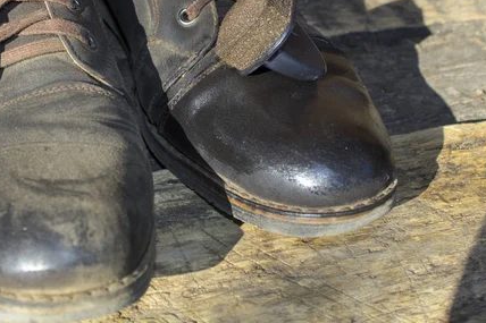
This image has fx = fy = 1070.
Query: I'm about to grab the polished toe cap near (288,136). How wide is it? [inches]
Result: Roughly 3.7 in.
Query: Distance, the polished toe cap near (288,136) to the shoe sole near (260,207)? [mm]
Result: roughly 32 mm
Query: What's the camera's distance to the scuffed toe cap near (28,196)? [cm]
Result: Approximately 39.5 cm.
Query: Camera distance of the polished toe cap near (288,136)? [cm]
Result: It's 44.2 cm away.
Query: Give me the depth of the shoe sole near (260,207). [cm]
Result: Around 44.4 cm.
